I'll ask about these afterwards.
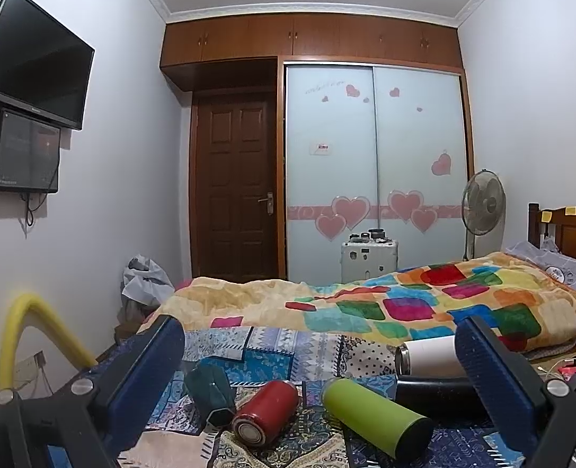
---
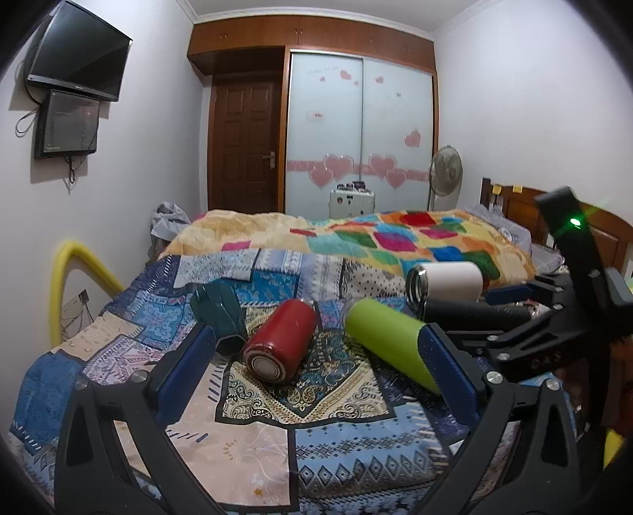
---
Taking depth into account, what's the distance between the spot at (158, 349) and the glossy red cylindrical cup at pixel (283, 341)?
35.7 centimetres
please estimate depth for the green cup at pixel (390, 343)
25.4 centimetres
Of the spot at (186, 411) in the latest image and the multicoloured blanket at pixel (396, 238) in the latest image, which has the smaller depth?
The spot at (186, 411) in the latest image
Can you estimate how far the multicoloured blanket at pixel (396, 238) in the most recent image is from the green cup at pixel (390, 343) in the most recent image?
72.5 centimetres
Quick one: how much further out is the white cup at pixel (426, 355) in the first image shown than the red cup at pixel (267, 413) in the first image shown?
9.6 centimetres
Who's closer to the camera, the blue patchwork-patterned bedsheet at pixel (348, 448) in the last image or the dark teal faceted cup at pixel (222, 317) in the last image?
The blue patchwork-patterned bedsheet
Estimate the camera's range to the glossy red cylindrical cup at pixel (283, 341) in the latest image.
24.1 centimetres
